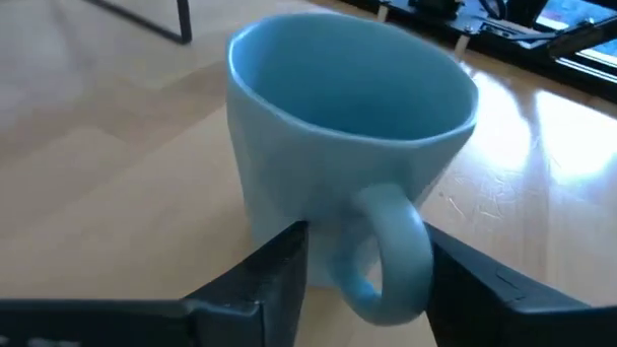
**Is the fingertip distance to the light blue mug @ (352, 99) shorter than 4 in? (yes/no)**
yes

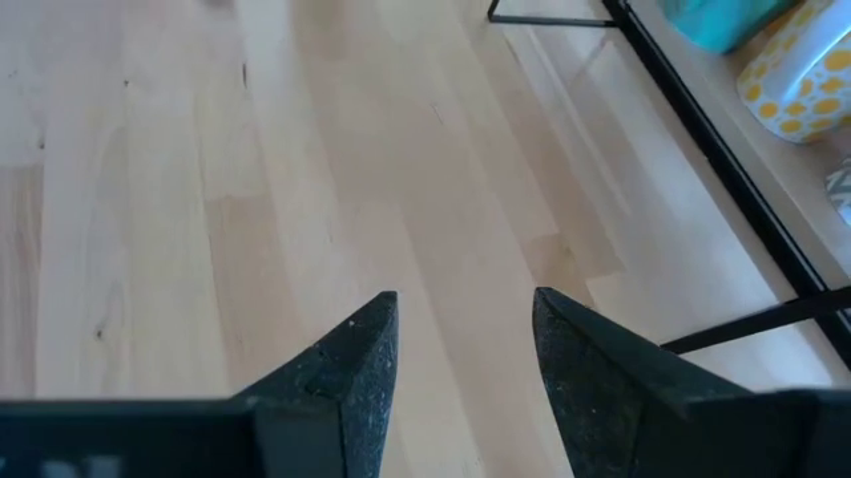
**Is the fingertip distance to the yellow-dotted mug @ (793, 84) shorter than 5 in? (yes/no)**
no

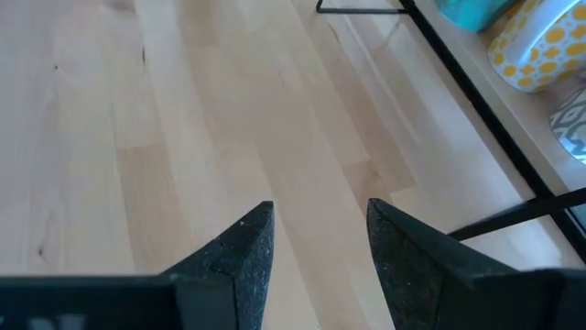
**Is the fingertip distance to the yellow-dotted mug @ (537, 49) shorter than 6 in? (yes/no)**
no

